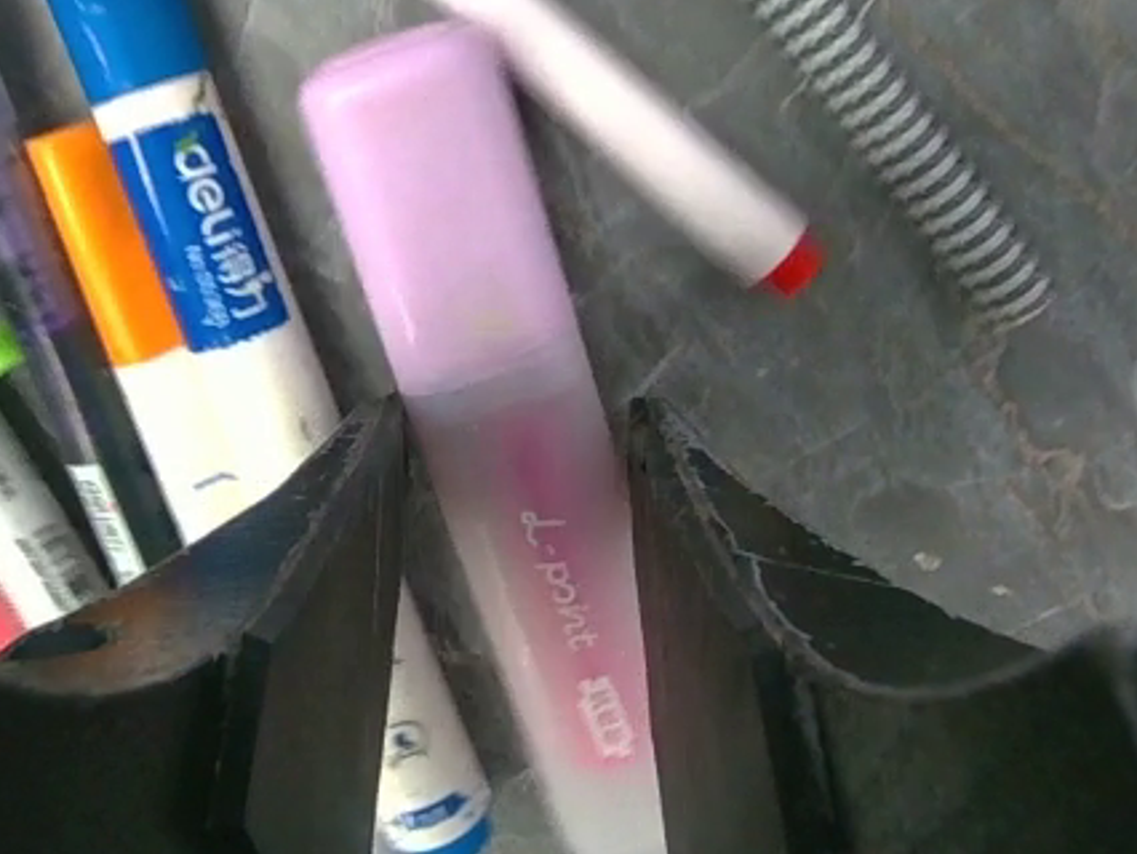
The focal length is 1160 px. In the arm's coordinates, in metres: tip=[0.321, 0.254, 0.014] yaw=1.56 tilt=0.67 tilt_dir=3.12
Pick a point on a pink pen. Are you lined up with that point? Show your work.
Pink pen: pixel (412, 116)
Where the gripper would land, going straight down: (515, 421)
Error right in the picture ≈ -0.011 m
Error up in the picture ≈ 0.040 m
Picture right, in the arm's axes = (cos(yaw), sin(yaw)) = (cos(1.56), sin(1.56)) = (0.011, 1.000)
Picture up, in the arm's axes = (-sin(yaw), cos(yaw)) = (-1.000, 0.011)
Move = error right * picture right + error up * picture up = -0.011 * (0.011, 1.000) + 0.040 * (-1.000, 0.011) = (-0.040, -0.011) m
New position = tip + move = (0.321, 0.254) + (-0.040, -0.011) = (0.281, 0.243) m
Distance to move = sqrt((-0.040)^2 + (-0.011)^2) = 0.041 m
Lined up (within 0.02 m)? 0.041 >= 0.02, so no
